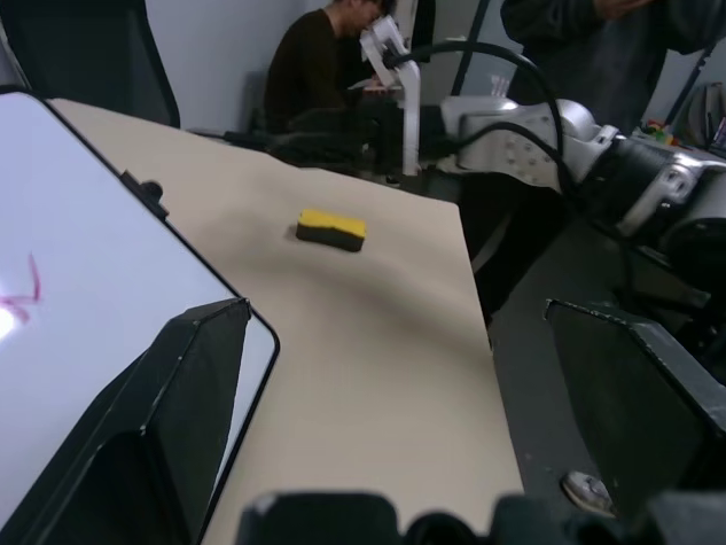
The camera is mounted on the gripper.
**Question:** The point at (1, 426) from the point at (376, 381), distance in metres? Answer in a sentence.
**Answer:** It's about 0.201 m.

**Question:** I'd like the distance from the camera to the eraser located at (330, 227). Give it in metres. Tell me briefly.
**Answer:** Somewhere near 0.449 m.

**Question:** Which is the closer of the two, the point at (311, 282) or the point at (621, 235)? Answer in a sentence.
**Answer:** It's the point at (621, 235).

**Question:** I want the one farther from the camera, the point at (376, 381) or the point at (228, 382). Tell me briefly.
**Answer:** Looks like the point at (376, 381).

